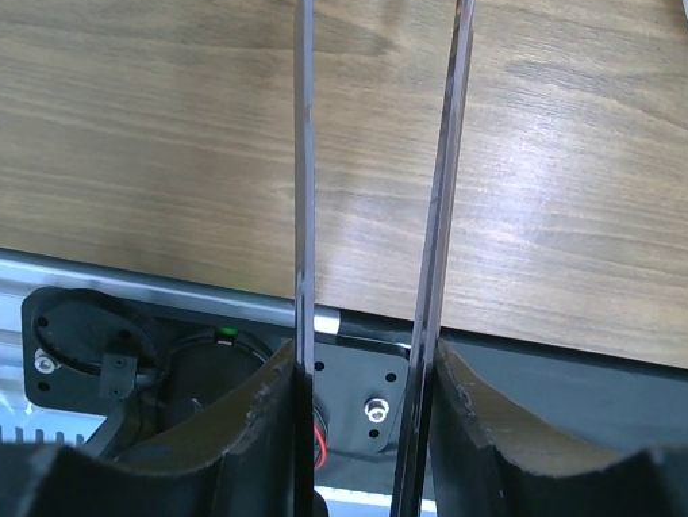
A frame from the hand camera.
From the surface at column 576, row 356 to the surface at column 622, row 291 it is 4.6 centimetres.
The z-distance from the camera to the surface at column 576, row 356 is 30.0 centimetres.
In this image, the depth of the surface at column 408, row 16 is roughly 23.0 centimetres.
The distance separating the surface at column 408, row 16 and the surface at column 361, row 397 is roughly 19.6 centimetres.
By my estimate, the surface at column 544, row 328 is 29.2 centimetres from the camera.
Along the camera's viewing axis, the surface at column 622, row 291 is 28.4 centimetres out.
The depth at the surface at column 207, row 272 is 27.3 centimetres.
From the lens, the surface at column 361, row 397 is about 29.8 centimetres away.
